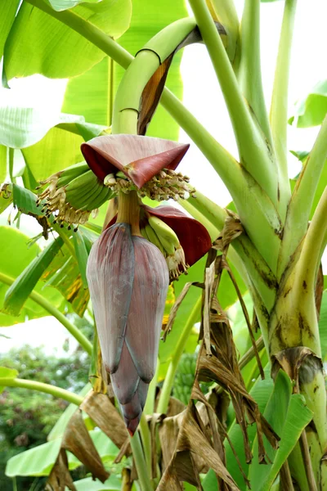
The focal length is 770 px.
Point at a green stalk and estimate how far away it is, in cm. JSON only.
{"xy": [235, 182], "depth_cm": 140.1}
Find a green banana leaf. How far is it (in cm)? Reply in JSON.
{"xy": [238, 440], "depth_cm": 145.1}
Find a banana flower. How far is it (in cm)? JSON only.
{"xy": [138, 258], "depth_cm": 98.0}
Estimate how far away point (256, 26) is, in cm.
147.0
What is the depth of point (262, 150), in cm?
142.3
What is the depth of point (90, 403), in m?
1.94
